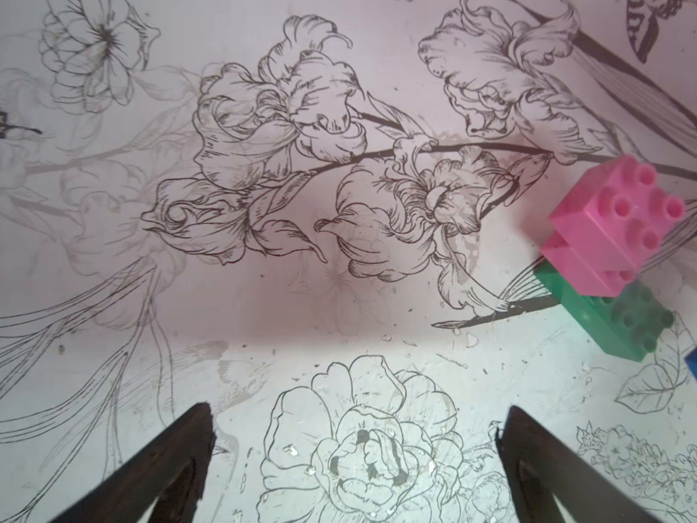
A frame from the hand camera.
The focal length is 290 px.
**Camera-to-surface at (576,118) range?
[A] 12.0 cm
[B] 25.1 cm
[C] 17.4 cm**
C

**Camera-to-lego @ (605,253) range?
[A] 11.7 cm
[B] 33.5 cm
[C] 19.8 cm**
A

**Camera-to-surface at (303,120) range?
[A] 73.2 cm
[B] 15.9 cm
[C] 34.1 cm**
B

